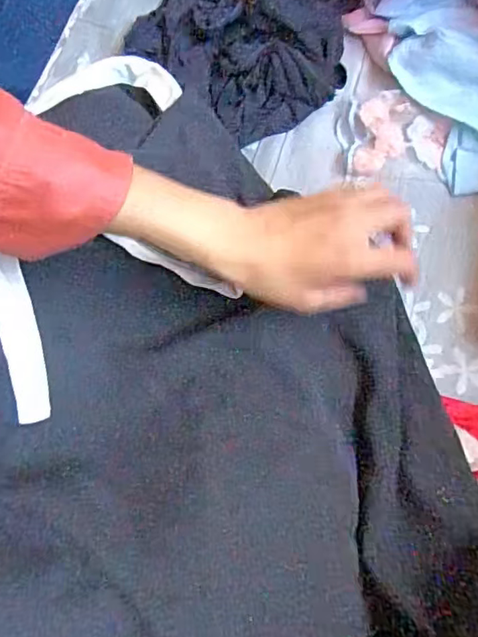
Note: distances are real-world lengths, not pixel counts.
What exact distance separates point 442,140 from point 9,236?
17.69 inches

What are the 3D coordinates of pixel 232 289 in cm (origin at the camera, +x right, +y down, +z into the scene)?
(-0.5, -2.5, 41.8)

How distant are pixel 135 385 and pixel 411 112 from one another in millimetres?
401

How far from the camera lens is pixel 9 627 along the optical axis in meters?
0.36

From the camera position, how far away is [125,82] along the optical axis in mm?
497

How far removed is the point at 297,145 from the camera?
57.1 centimetres

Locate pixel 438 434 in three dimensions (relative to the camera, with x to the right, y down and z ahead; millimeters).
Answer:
(150, 83, 433)

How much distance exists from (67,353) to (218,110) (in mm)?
317

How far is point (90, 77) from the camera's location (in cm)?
48.6

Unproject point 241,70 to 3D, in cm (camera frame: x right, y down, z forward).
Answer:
(0.3, -27.7, 55.6)

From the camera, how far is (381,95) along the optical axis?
56.0 centimetres

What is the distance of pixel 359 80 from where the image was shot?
0.57 meters

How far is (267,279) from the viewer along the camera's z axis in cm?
35.2

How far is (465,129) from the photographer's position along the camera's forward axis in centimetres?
54.8

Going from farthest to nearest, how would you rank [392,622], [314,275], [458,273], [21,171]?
[458,273]
[392,622]
[314,275]
[21,171]

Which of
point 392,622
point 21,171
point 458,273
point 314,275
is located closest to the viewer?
point 21,171

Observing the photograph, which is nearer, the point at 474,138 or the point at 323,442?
the point at 323,442

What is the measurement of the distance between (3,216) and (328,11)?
1.431 feet

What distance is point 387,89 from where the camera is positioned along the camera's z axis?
56.0 centimetres

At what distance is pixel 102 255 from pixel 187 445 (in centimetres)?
15.6

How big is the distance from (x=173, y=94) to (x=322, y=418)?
1.047ft

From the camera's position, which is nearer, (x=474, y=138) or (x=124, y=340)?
(x=124, y=340)

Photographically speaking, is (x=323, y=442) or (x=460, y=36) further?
(x=460, y=36)
